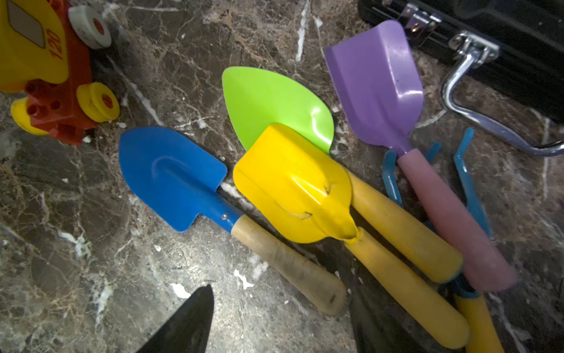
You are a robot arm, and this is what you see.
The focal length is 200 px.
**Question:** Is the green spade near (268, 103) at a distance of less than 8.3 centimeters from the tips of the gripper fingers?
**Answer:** no

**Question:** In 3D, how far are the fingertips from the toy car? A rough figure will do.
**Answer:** 20 centimeters

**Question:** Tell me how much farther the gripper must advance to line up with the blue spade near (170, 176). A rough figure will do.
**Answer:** 8 centimeters

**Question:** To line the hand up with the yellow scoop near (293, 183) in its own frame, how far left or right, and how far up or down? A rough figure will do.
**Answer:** right by 1 centimeter, up by 2 centimeters

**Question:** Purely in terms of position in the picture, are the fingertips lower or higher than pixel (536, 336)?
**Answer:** higher

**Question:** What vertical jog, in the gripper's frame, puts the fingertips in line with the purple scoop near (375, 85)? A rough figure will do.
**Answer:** up by 8 centimeters

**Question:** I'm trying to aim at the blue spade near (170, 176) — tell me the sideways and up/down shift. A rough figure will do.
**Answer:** left by 9 centimeters, up by 2 centimeters

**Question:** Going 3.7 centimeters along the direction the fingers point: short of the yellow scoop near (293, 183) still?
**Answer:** yes

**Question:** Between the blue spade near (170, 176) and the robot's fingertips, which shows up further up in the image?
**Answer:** the blue spade near (170, 176)

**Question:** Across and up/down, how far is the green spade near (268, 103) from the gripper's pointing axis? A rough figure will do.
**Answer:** left by 1 centimeter, up by 7 centimeters

